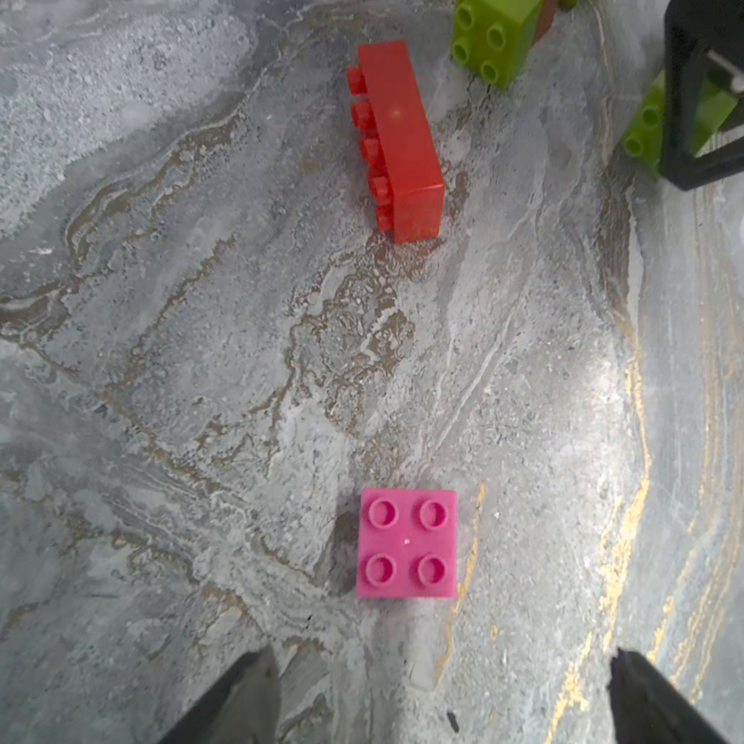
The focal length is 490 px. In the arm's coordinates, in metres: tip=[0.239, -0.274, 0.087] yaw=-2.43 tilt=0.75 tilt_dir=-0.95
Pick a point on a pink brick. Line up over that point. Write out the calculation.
Pink brick: pixel (409, 545)
Spot straight below the gripper: (427, 628)
Error right in the picture ≈ -0.006 m
Error up in the picture ≈ 0.025 m
Picture right, in the arm's axes = (cos(yaw), sin(yaw)) = (cos(-2.43), sin(-2.43)) = (-0.757, -0.653)
Picture up, in the arm's axes = (-sin(yaw), cos(yaw)) = (0.653, -0.757)
Move = error right · picture right + error up · picture up = -0.006 · (-0.757, -0.653) + 0.025 · (0.653, -0.757) = (0.021, -0.015) m
New position = tip + move = (0.239, -0.274) + (0.021, -0.015) = (0.260, -0.289) m
Length of the move = √(0.021² + (-0.015)²) = 0.026 m
Lined up before the move (within 0.02 m)? 0.026 ≥ 0.02, so no
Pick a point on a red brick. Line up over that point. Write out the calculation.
Red brick: pixel (401, 132)
Spot straight below the gripper: (427, 628)
Error right in the picture ≈ -0.011 m
Error up in the picture ≈ 0.157 m
Picture right, in the arm's axes = (cos(yaw), sin(yaw)) = (cos(-2.43), sin(-2.43)) = (-0.757, -0.653)
Picture up, in the arm's axes = (-sin(yaw), cos(yaw)) = (0.653, -0.757)
Move = error right · picture right + error up · picture up = -0.011 · (-0.757, -0.653) + 0.157 · (0.653, -0.757) = (0.111, -0.112) m
New position = tip + move = (0.239, -0.274) + (0.111, -0.112) = (0.350, -0.386) m
Length of the move = √(0.111² + (-0.112)²) = 0.158 m
Lined up before the move (within 0.02 m)? 0.158 ≥ 0.02, so no
